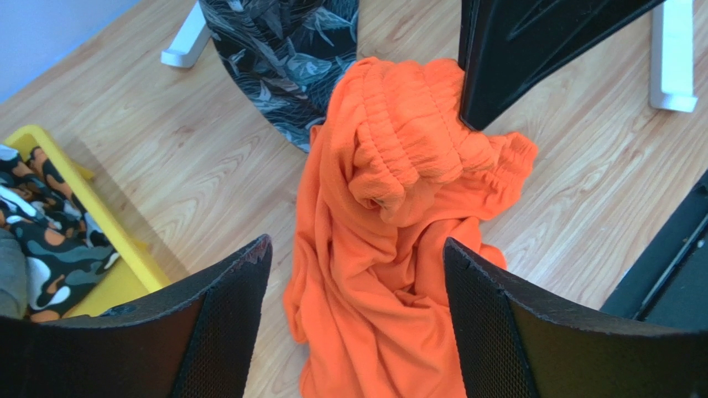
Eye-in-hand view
- Which half of the frame is the better place to drop a tool that must not touch the camouflage cloth @ column 67, row 249, right or left?
- right
- Would taping a card over the right half of the image leave the camouflage cloth @ column 67, row 249 mostly uncovered?
- yes
